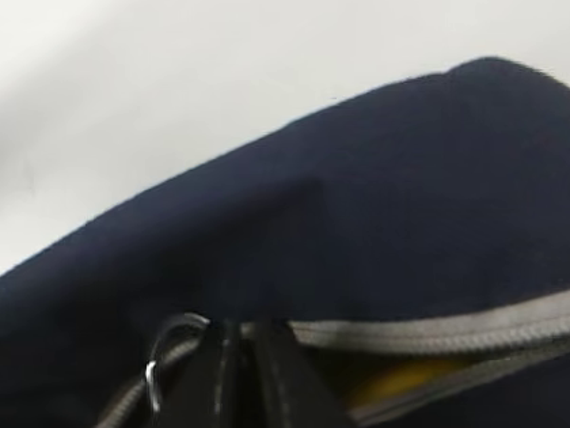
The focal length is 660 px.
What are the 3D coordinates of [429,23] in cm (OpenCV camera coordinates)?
(9.1, -12.1, 43.2)

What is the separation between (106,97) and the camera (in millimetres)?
500

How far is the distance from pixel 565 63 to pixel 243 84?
0.200m

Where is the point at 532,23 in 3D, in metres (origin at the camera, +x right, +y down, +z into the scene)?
(0.146, -0.112, 0.407)

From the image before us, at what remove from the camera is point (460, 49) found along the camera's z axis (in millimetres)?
414

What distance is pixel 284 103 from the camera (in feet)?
1.441

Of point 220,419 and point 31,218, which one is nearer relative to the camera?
point 220,419

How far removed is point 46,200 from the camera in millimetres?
467

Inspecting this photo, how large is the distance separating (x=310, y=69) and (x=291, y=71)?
0.044 ft

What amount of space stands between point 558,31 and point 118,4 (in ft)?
1.110

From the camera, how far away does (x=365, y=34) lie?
44.6 cm

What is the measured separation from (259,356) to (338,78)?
1.159ft

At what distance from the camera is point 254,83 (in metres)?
0.457

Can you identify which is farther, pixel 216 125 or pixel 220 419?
pixel 216 125

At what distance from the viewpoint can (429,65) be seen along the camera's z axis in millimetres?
416

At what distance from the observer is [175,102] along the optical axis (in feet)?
1.552

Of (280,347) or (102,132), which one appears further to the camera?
(102,132)

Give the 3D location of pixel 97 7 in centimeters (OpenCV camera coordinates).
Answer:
(-15.8, -17.3, 55.8)

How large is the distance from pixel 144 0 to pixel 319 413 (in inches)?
20.09

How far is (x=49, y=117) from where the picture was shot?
51.0 centimetres
